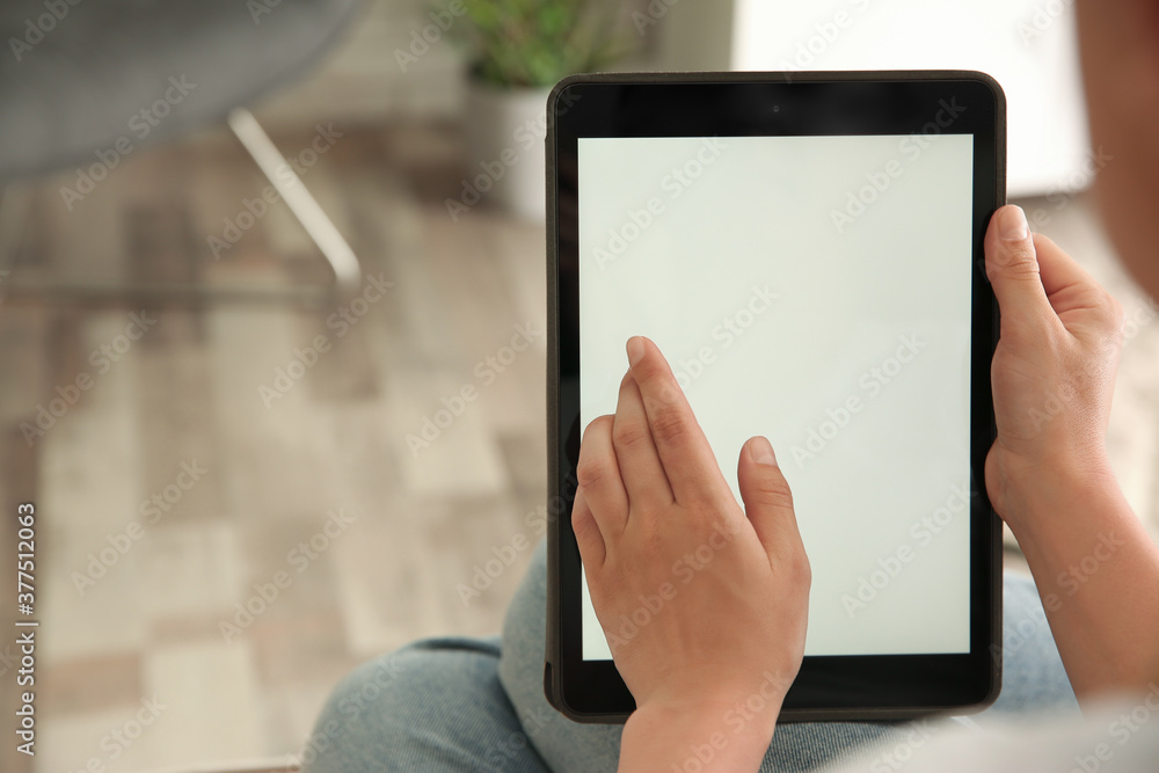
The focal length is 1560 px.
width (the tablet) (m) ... 0.171
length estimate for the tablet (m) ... 0.247
